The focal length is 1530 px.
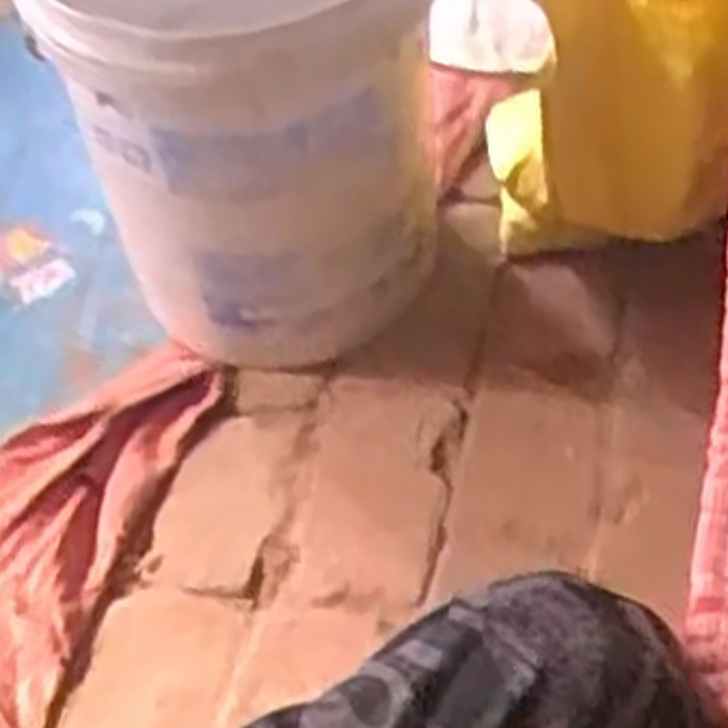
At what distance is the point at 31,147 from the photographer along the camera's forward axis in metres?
1.260

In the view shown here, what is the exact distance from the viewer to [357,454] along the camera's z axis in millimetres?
1149

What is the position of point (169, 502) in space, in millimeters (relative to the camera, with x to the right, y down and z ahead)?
(-143, 102, 1131)

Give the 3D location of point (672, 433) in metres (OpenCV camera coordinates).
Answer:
(0.226, 0.050, 1.108)

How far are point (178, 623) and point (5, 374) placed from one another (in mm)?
242

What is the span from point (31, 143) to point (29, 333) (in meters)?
0.165

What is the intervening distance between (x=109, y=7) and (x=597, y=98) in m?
0.339

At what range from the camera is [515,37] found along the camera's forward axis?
4.228ft

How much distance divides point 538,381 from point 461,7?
375 millimetres

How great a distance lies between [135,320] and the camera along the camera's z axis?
122.8 cm

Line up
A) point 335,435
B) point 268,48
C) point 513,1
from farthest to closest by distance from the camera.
1. point 513,1
2. point 335,435
3. point 268,48

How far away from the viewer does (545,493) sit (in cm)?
110.1

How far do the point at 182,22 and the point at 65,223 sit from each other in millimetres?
363

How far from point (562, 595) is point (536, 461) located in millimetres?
602

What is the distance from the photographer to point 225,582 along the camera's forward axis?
1093mm

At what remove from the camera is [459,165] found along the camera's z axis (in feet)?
4.276

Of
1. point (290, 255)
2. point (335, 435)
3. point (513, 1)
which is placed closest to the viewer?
point (290, 255)

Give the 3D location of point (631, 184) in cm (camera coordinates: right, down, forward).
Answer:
(19.0, -12.7, 109.1)

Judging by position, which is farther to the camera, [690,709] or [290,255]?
[290,255]

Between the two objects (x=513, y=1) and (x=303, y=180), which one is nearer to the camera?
(x=303, y=180)

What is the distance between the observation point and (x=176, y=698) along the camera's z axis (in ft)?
3.403

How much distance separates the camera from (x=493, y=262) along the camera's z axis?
1.252 meters

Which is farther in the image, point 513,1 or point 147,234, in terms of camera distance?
point 513,1
